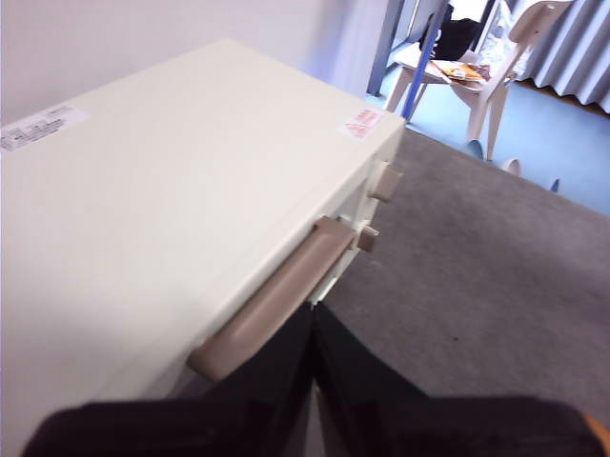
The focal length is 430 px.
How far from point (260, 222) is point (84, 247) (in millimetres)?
95

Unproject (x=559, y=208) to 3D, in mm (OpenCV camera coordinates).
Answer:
(384, -31, 675)

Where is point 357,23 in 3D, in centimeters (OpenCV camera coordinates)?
(12.7, -57.3, 120.8)

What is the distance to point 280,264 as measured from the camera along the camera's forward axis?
0.856 feet

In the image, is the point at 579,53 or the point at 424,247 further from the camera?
the point at 579,53

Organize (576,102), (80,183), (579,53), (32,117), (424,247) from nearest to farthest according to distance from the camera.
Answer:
(80,183), (32,117), (424,247), (579,53), (576,102)

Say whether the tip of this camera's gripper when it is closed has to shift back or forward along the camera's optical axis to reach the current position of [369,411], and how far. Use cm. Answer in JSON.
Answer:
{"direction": "back", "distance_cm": 6.4}

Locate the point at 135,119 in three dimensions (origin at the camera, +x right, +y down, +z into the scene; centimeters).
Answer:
(-12.5, -7.8, 30.9)

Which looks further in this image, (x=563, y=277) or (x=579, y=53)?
(x=579, y=53)

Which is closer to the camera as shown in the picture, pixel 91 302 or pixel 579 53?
pixel 91 302

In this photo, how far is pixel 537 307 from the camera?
1.717 feet

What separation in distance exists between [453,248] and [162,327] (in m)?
0.451

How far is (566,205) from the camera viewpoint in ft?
2.244

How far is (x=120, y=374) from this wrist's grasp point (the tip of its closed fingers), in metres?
0.108

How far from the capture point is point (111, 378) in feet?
0.602

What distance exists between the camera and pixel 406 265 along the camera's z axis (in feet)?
1.767

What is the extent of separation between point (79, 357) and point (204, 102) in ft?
0.715

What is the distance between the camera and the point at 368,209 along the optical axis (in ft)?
1.402

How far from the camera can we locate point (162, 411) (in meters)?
0.056

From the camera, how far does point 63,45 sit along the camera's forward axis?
1.583ft

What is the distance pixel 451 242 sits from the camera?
58.2 centimetres

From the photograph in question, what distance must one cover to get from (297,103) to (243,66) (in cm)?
7.1

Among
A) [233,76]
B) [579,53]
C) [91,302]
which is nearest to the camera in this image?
[91,302]

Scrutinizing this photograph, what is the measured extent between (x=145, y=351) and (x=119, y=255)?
0.059 meters

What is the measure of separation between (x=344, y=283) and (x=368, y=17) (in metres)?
1.024

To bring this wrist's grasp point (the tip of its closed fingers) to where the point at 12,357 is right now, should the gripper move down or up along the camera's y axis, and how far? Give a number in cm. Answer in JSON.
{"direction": "down", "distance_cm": 2.5}

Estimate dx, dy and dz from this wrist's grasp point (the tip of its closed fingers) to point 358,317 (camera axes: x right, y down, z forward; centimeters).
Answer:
(5.0, 6.7, 34.9)
